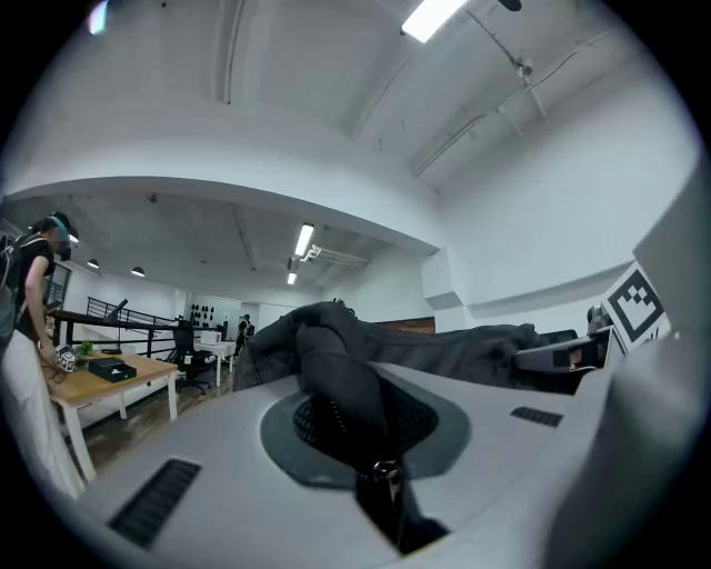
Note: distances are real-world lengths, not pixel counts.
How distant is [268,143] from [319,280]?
4432mm

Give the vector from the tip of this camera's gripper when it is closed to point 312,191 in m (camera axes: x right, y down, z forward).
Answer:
(-0.328, -0.730, 1.023)

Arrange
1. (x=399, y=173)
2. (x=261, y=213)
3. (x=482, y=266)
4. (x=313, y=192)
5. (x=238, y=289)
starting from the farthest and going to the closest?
(x=238, y=289), (x=261, y=213), (x=399, y=173), (x=482, y=266), (x=313, y=192)

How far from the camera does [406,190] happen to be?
1670mm

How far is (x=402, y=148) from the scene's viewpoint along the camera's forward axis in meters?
1.641

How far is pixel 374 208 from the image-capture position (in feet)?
4.517

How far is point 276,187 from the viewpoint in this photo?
100.8cm

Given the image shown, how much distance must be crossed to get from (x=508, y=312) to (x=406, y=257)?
5.245 feet

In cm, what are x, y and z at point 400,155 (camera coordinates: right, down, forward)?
(54.6, -157.2, 173.1)

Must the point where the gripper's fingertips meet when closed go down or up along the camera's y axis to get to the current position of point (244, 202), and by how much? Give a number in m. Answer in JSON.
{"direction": "up", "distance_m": 0.649}

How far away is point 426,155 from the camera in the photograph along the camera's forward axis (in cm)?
160.7

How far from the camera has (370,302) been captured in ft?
10.659

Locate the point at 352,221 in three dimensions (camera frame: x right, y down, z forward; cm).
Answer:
(-2.7, -50.5, 133.5)

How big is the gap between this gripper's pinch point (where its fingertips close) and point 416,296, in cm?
228.2

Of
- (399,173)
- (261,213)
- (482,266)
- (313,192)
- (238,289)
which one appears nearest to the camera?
(313,192)

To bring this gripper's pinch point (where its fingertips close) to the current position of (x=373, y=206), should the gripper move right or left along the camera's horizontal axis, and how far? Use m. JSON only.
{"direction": "right", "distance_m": 0.147}

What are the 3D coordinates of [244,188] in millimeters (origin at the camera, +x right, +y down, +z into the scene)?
(-746, -636, 918)

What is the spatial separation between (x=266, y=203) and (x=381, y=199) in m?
0.988

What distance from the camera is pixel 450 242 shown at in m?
1.761

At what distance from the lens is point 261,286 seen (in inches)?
189.48

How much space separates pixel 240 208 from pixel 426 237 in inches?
118.58

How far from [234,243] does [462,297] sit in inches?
179.30

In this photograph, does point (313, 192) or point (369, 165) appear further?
point (369, 165)

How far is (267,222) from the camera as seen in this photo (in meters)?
2.907

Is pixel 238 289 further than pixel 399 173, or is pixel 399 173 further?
pixel 238 289

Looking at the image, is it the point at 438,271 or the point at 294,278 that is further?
the point at 294,278

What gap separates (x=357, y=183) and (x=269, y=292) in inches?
181.48
